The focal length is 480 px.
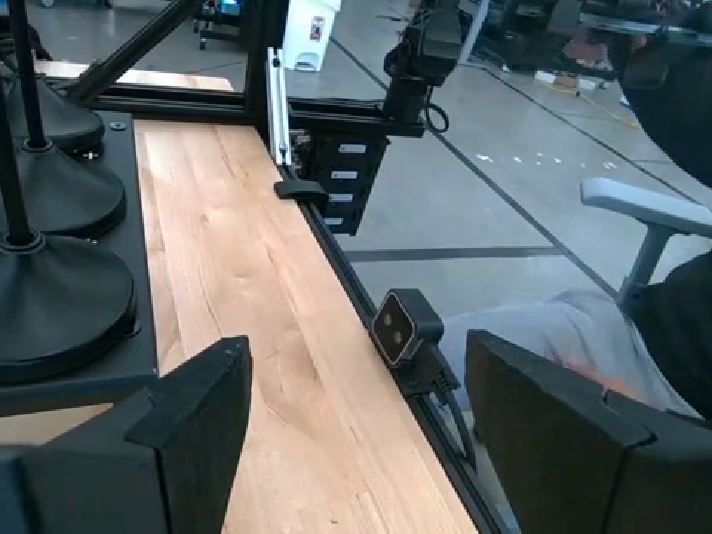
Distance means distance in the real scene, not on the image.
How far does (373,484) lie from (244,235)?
26.6cm

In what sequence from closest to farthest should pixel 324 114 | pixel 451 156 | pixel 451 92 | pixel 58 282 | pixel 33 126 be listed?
pixel 58 282, pixel 33 126, pixel 324 114, pixel 451 156, pixel 451 92

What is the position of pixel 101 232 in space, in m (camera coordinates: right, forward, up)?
(-0.114, 0.206, 0.016)

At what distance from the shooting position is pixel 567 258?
100.55 inches

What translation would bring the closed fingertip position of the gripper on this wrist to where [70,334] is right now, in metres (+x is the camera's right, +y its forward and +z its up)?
(-0.094, 0.038, -0.002)

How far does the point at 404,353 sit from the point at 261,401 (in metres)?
0.110

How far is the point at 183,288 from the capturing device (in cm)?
38.7

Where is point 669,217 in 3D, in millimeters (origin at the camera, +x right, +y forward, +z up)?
(455, 732, 72)

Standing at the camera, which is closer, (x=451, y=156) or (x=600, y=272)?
(x=600, y=272)

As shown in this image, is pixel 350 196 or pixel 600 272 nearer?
pixel 350 196

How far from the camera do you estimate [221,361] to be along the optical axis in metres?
0.085

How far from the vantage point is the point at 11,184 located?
0.134 m

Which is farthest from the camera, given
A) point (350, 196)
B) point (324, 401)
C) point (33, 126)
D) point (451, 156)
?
point (451, 156)

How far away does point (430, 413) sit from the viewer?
35.0cm

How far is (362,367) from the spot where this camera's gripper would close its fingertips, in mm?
271

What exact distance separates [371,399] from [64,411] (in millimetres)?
230

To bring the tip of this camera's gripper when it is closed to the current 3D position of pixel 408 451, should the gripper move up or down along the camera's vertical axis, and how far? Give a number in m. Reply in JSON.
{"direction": "down", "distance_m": 0.105}

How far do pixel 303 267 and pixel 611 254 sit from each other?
2.675m

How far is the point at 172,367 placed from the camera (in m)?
0.325

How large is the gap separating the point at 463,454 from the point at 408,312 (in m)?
0.104

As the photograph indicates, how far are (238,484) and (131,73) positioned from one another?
63.9 centimetres

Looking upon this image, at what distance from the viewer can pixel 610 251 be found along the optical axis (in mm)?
2739

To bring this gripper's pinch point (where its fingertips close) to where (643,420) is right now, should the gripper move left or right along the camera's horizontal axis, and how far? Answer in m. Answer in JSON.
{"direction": "right", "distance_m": 0.038}

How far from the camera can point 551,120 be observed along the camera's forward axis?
4513 millimetres

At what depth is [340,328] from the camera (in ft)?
1.315

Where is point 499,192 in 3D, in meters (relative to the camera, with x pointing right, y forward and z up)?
(0.860, 2.993, 0.454)
